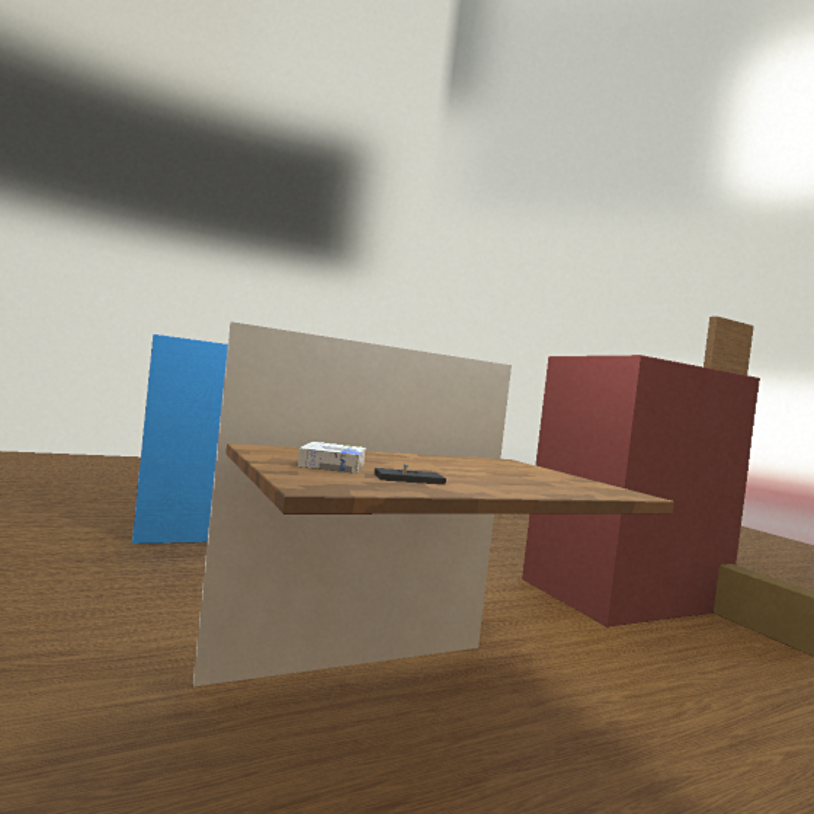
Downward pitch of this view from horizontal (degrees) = 1°
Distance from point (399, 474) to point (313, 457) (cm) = 18.9 cm
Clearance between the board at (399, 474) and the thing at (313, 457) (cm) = 3.5 cm
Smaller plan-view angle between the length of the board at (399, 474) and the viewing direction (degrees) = 76°
